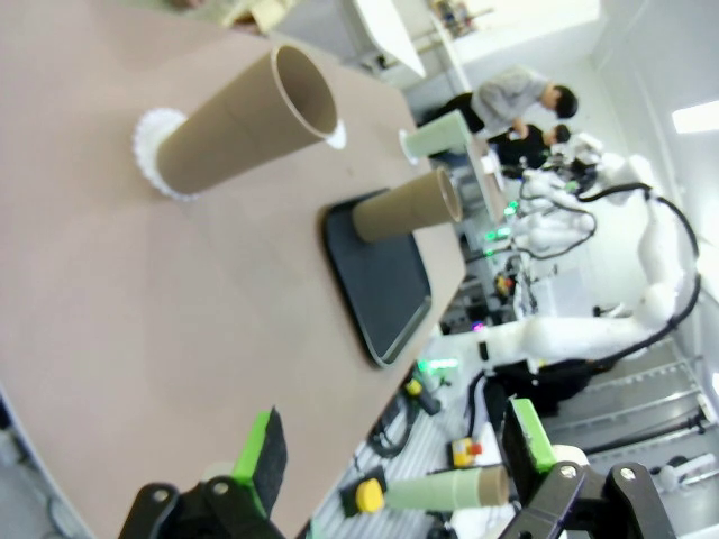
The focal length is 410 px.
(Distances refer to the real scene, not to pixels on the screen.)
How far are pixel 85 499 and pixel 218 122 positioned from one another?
0.982 ft

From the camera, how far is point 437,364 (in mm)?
1114

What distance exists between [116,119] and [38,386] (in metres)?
0.24

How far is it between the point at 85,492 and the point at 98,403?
0.221 ft

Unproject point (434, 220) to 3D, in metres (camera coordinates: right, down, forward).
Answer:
(0.111, -0.082, 0.596)

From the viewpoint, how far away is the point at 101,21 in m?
0.30

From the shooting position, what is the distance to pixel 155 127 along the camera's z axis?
348 millimetres

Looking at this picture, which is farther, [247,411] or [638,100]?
[638,100]

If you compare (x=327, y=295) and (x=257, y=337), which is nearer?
(x=257, y=337)

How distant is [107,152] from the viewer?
29.6cm

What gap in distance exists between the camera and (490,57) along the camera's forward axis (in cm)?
354.9

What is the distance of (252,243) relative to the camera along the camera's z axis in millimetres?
440

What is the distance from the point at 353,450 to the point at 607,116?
5093mm

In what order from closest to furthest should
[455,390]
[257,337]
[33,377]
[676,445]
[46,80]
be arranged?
1. [33,377]
2. [46,80]
3. [257,337]
4. [455,390]
5. [676,445]

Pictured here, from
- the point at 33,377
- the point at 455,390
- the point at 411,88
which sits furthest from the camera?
the point at 411,88

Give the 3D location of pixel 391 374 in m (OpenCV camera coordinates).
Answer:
(0.052, 0.158, 0.643)

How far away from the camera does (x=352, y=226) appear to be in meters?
0.65

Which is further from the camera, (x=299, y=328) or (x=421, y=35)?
(x=421, y=35)

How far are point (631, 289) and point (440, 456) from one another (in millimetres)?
4120

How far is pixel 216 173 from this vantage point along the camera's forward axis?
1.102 feet

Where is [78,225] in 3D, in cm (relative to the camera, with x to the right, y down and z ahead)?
(-21.6, -3.9, 26.1)

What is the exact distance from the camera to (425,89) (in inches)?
155.98

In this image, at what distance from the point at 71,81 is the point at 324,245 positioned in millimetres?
385
